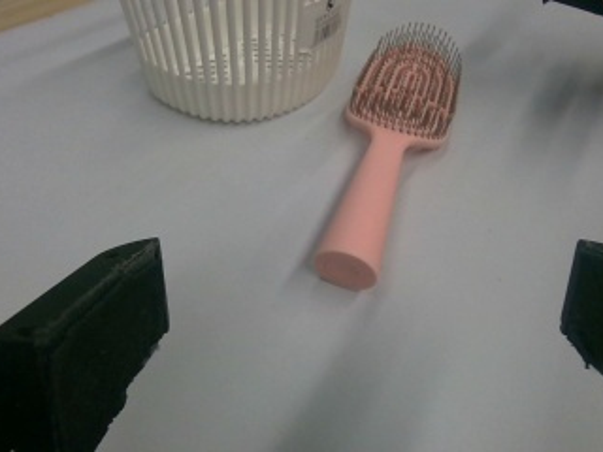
Input: The hairbrush at [389, 161] or the spot at pixel [541, 347]: which one is nearer the camera? Answer in a sentence.
Output: Of the hairbrush at [389, 161] and the spot at pixel [541, 347], the camera is closer to the spot at pixel [541, 347].
Input: The spot at pixel [366, 330] or the basket at [228, 57]: which one is nearer the camera? Answer in a sentence.
Output: Of the spot at pixel [366, 330] and the basket at [228, 57], the camera is closer to the spot at pixel [366, 330].
Input: The spot at pixel [473, 400] or the spot at pixel [389, 268]: which one is nearer the camera? Answer in a sentence.
Output: Of the spot at pixel [473, 400] and the spot at pixel [389, 268], the camera is closer to the spot at pixel [473, 400].
Input: The spot at pixel [215, 87] or the spot at pixel [343, 268]: which one is nearer the camera? Answer in a sentence.
Output: Of the spot at pixel [215, 87] and the spot at pixel [343, 268], the camera is closer to the spot at pixel [343, 268].
Input: distance from camera to the spot at pixel [362, 106] in inches? Answer in a sentence.
Output: Seen from the camera, the spot at pixel [362, 106] lies at a depth of 11 inches.
